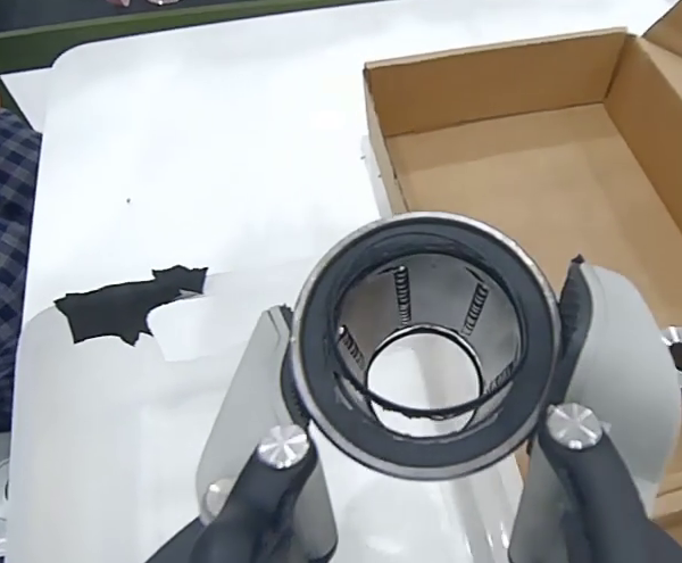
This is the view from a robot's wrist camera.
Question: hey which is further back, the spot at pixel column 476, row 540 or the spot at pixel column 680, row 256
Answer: the spot at pixel column 680, row 256

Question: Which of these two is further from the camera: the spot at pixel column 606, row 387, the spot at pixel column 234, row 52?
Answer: the spot at pixel column 234, row 52

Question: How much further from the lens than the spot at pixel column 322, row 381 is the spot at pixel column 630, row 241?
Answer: around 10.1 inches

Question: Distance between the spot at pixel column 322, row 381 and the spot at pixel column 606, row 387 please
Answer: around 2.1 inches

